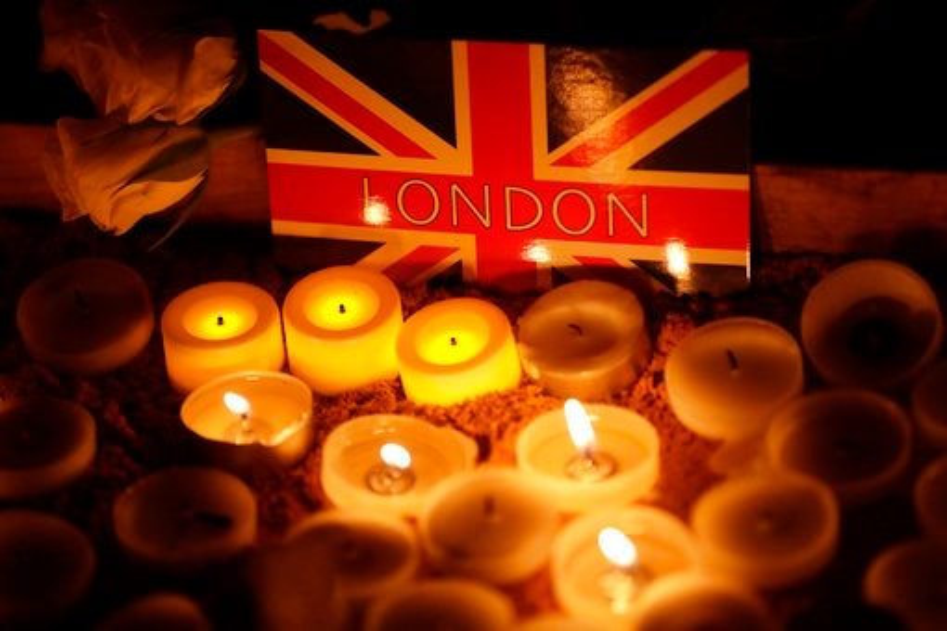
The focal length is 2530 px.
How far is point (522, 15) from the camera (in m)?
0.780
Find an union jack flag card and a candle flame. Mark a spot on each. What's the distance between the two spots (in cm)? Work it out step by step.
Union jack flag card: pixel (509, 160), depth ≈ 72.3 cm
Candle flame: pixel (580, 427), depth ≈ 67.4 cm
Offset across the image ≈ 7.6 cm
Depth offset = 72.3 − 67.4 = 4.9 cm
Straight-line distance = √(offset across the image² + depth offset²) = √(7.6² + 4.9²) = 9.0 cm
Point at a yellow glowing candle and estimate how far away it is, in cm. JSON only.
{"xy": [342, 329], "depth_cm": 72.2}
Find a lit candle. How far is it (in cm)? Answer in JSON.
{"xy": [390, 461], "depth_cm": 68.1}
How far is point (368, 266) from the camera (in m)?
0.751
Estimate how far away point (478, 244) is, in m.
0.739
